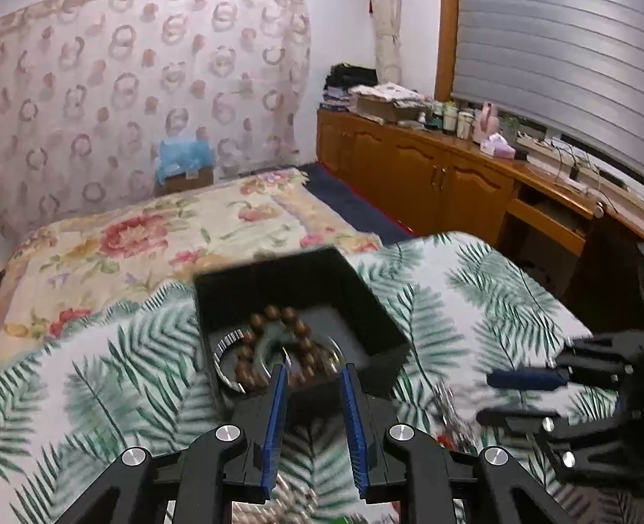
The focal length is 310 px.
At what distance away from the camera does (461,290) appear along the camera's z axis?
33.2 cm

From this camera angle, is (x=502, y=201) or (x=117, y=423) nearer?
(x=117, y=423)

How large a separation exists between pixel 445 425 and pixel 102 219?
4.404ft

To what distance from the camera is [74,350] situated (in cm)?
22.3

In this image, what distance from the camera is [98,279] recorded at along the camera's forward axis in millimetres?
747

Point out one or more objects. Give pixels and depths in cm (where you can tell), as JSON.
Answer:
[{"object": "floral bed", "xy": [164, 240], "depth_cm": 94.1}, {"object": "black open box", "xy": [366, 306], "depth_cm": 23.9}, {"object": "brown bead bracelet", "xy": [288, 326]}, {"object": "wooden cabinet", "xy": [437, 176], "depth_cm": 143.3}]

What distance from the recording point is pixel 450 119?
158.6cm

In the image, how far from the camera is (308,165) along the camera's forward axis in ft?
4.963

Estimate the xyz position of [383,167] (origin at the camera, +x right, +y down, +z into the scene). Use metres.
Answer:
(0.354, -0.556, 1.744)

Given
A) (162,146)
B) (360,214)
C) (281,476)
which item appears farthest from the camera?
(162,146)

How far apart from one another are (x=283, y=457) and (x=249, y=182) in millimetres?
1289

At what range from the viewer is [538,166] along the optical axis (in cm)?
127.0

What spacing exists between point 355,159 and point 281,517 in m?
1.994

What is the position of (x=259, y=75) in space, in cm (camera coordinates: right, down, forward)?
(-39.6, -123.3, 175.8)

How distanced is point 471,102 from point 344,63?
0.932 meters

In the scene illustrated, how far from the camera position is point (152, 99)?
1.512 metres

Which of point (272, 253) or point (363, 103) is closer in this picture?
point (272, 253)

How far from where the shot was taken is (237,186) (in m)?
1.288
